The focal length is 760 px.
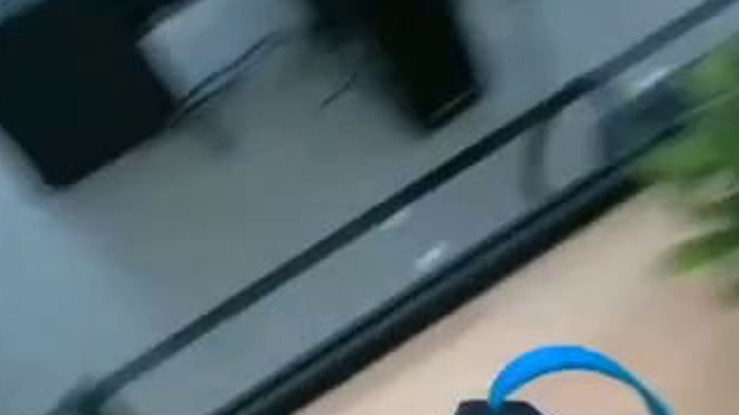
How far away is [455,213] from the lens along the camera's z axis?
1738mm

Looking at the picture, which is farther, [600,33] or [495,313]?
[600,33]

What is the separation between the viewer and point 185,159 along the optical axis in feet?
7.575

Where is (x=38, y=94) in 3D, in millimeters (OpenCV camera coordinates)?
(-952, -318, 2291)

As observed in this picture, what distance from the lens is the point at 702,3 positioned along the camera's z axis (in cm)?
200.5

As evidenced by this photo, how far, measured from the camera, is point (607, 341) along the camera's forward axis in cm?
39.4

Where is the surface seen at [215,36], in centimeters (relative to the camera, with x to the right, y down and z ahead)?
(-52.2, -57.8, 271.4)

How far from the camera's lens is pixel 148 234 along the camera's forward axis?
2.104 meters

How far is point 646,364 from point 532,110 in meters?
1.595

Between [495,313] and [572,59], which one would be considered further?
[572,59]

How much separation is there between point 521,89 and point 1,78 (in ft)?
4.752

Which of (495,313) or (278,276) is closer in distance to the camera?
(495,313)

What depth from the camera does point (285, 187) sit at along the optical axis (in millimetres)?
2036

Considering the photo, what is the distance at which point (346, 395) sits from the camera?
17.00 inches

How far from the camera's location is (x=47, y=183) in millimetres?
2484

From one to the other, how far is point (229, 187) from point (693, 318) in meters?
1.827

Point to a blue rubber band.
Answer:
(555, 362)

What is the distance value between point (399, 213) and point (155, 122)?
3.366 ft
